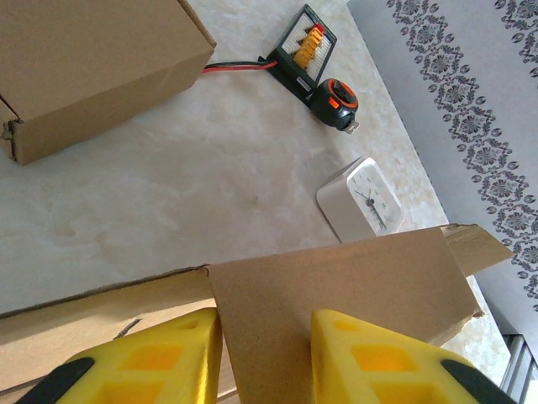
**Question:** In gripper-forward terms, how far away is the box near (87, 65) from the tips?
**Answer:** 5.3in

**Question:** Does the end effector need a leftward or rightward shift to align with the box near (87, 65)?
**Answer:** left

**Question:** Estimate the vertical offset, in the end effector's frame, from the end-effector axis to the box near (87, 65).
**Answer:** 2.4in up

